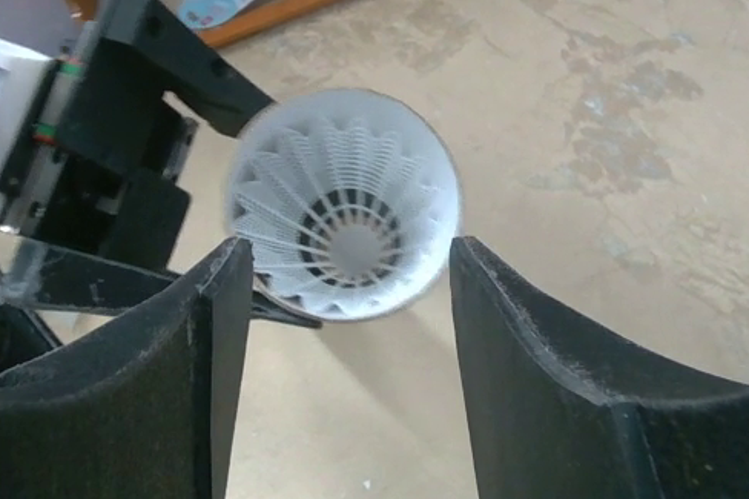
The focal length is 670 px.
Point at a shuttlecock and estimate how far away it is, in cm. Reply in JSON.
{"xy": [343, 183], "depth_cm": 18.9}
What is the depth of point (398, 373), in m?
0.517
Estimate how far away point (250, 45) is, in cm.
71.1
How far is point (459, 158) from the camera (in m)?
0.590
